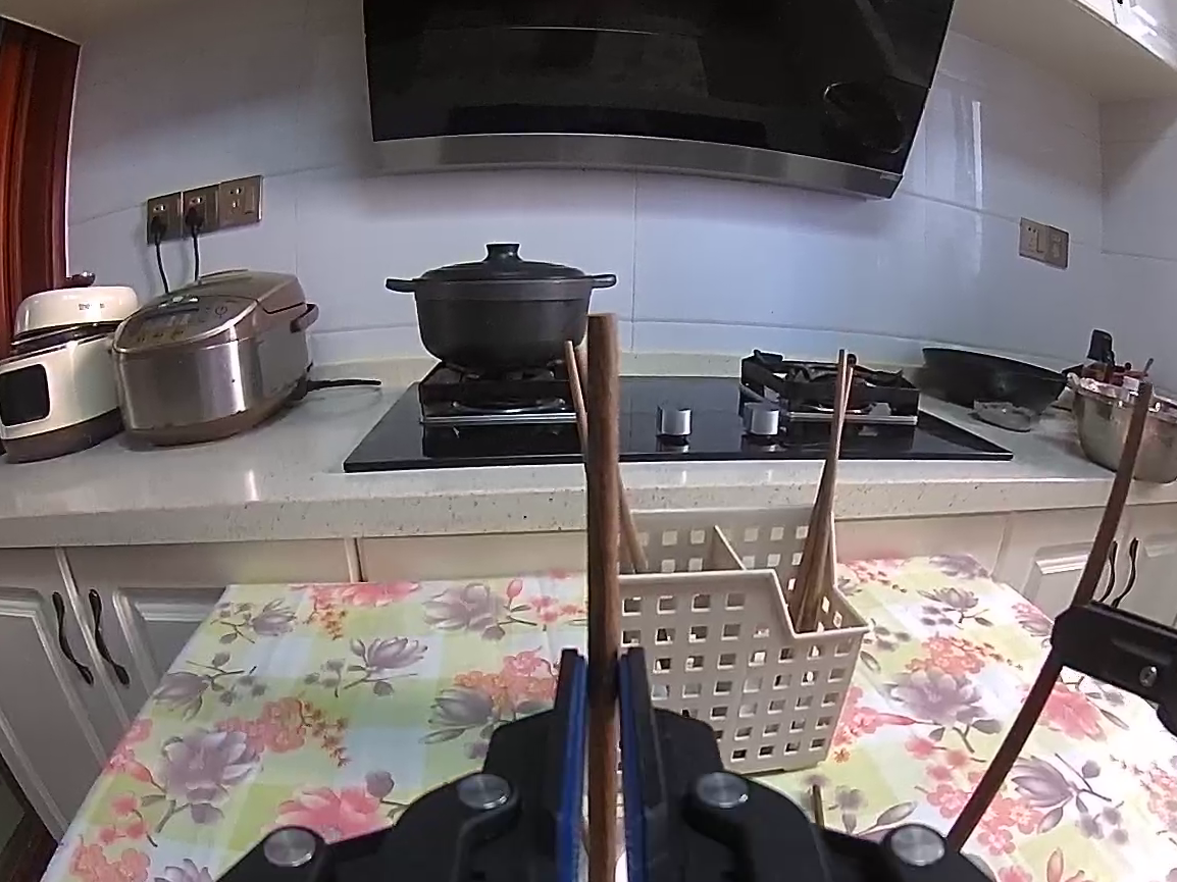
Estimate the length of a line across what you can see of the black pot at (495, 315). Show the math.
True size ≈ 24.6 cm
Edge pixels: (421, 339), (603, 274)
Size in the image = sqrt((603 - 421)^2 + (339 - 274)^2) = 193 px
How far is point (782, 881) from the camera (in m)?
0.062
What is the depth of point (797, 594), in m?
0.364
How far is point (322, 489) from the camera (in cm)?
55.2
